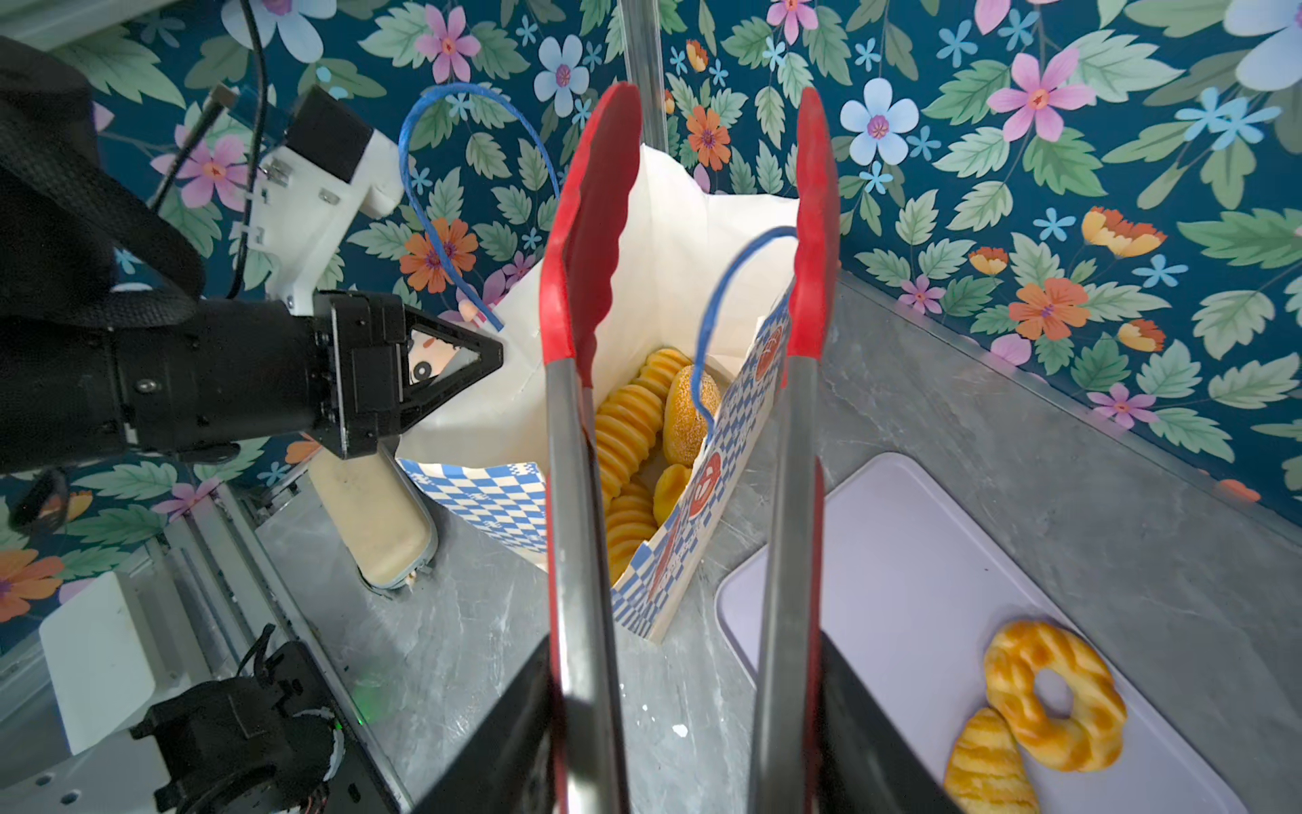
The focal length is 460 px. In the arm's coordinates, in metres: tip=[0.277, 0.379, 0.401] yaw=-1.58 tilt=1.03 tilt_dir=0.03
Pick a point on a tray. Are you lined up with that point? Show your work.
Tray: at (924, 586)
Where the gripper would land if lowered straight down: (704, 689)
Offset right in the image ≈ 0.218 m
Offset up in the image ≈ 0.080 m
Image right, in the arm's axes = (cos(yaw), sin(yaw)) = (cos(-1.58), sin(-1.58)) = (-0.009, -1.000)
Image up, in the arm's axes = (-sin(yaw), cos(yaw)) = (1.000, -0.009)
Move = offset right × image right + offset up × image up = 0.218 × (-0.009, -1.000) + 0.080 × (1.000, -0.009) = (0.078, -0.219) m
Target = tip + move = (0.277, 0.379) + (0.078, -0.219) = (0.355, 0.160) m
Distance to move = √(0.078² + (-0.219)²) = 0.232 m
Lined up (within 0.02 m)? 0.232 ≥ 0.02, so no
